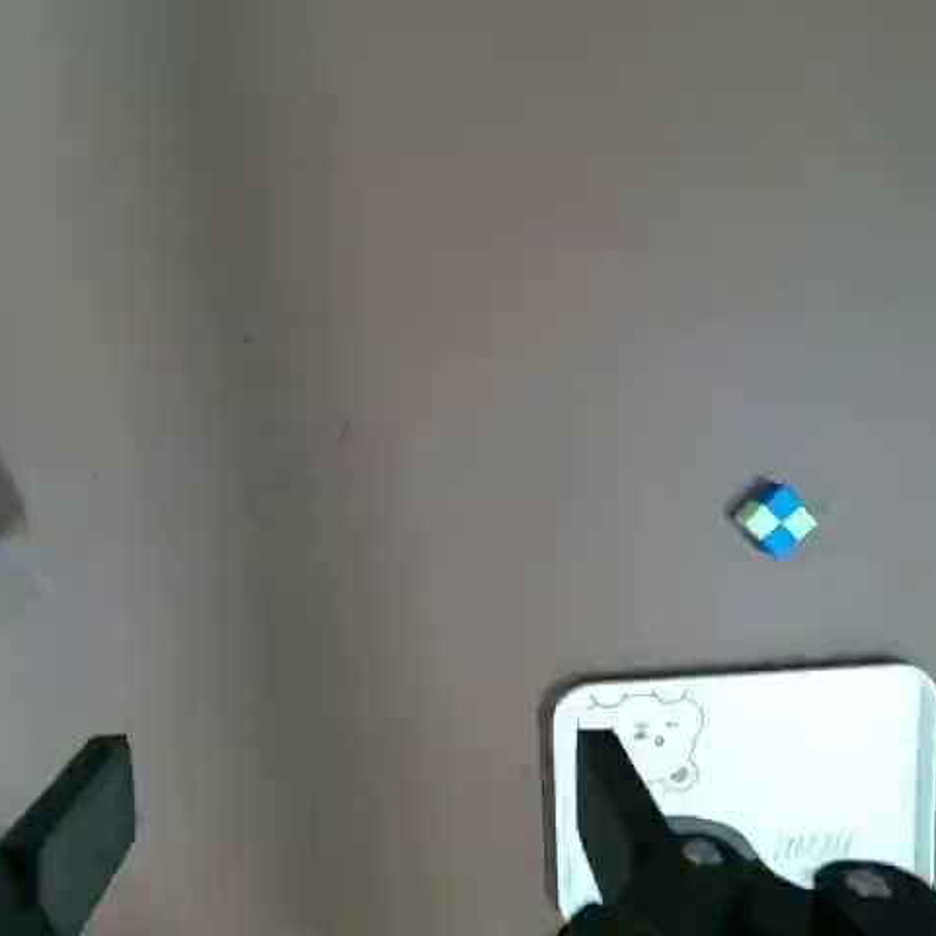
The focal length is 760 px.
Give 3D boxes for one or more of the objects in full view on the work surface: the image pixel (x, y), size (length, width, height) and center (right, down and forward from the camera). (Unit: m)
- small blue checkered cube: [773, 515]; [0.048, 0.046, 0.018]; [0.232, 0.038, 0.595] m

